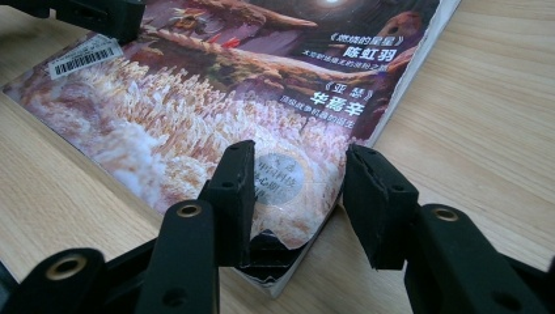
I'm trying to tell which is farther from the camera, pixel [280, 79] or pixel [347, 140]. -> pixel [280, 79]
Is it the case that pixel [498, 135] lies farther from the camera than pixel [254, 240]? Answer yes or no. -> yes
For this image, determine the depth of pixel [67, 102]. In centimeters, please. -> about 15.0 centimeters
Tell me the distance between the camera and pixel [45, 178]. In centimeters, please. -> about 13.8 centimeters
Camera distance of pixel [289, 13]? In centimeters, please. -> about 16.9 centimeters
